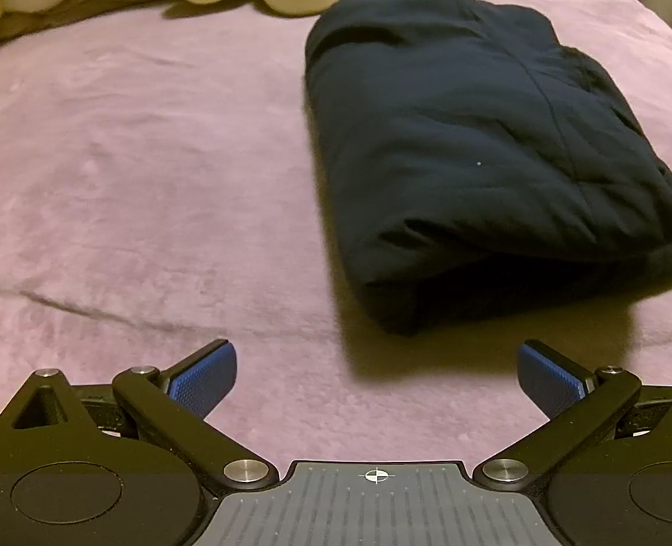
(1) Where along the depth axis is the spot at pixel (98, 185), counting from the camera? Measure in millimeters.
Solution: Along the camera's viewing axis, the spot at pixel (98, 185) is 383 millimeters out.
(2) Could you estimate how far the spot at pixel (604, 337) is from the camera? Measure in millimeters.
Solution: The distance from the camera to the spot at pixel (604, 337) is 267 millimeters.
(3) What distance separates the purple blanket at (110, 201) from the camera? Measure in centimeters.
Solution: The z-distance from the camera to the purple blanket at (110, 201) is 37.0 centimeters.
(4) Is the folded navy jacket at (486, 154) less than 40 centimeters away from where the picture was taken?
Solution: yes
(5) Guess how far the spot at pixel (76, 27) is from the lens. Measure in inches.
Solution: Along the camera's viewing axis, the spot at pixel (76, 27) is 26.8 inches out.
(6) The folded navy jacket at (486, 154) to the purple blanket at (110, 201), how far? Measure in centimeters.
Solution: A string stretched from the folded navy jacket at (486, 154) to the purple blanket at (110, 201) would measure 32.8 centimeters.
